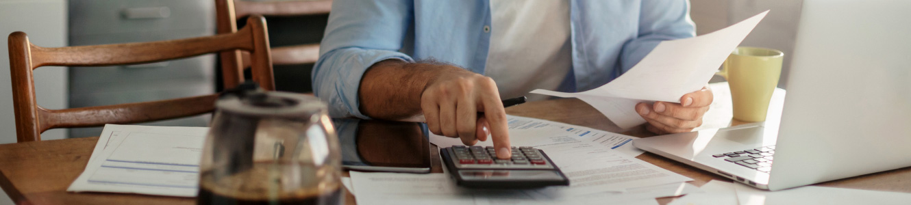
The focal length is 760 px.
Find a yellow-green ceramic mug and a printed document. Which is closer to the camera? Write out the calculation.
Yellow-green ceramic mug: at (751, 80), depth: about 111.1 cm
Printed document: at (664, 72), depth: about 96.3 cm
Compare the depths: 96.3 < 111.1
Closer: printed document
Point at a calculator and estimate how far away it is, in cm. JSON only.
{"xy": [501, 169], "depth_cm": 75.3}
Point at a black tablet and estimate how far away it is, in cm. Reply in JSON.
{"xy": [383, 145], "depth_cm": 87.1}
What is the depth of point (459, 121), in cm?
82.8
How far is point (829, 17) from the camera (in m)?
0.721
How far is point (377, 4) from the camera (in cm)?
122.3
